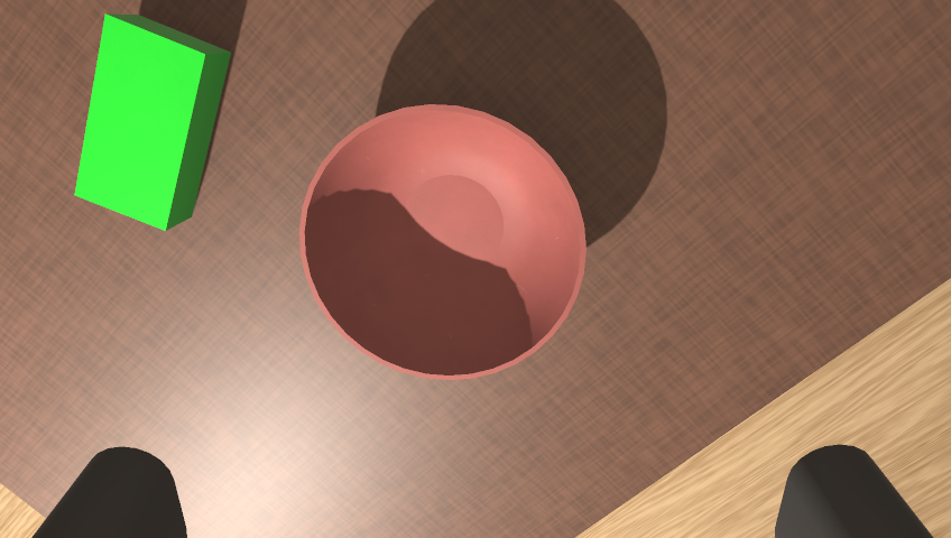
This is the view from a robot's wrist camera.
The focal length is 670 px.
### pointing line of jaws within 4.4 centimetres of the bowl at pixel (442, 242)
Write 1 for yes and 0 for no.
0

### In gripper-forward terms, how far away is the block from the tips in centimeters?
30.3

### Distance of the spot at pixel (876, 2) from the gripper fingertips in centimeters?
37.3

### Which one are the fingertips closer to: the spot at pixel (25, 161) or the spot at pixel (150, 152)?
spot at pixel (150, 152)

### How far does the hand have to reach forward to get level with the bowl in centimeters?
30.9

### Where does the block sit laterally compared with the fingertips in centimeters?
18.5 left

